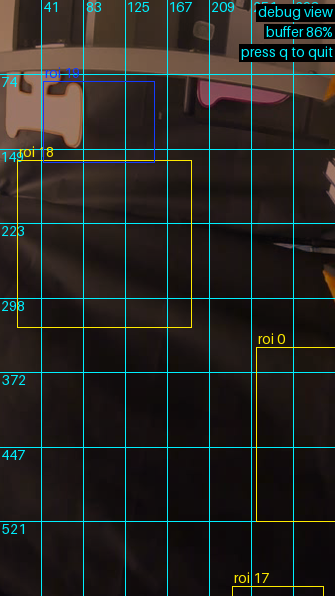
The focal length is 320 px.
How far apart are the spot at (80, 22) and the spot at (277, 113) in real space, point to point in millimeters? 588
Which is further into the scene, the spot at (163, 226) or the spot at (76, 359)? spot at (163, 226)
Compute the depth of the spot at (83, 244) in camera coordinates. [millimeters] 756
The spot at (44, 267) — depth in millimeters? 687
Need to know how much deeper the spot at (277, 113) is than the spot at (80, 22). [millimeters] 150
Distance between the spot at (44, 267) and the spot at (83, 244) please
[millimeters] 131
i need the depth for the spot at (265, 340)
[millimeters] 549
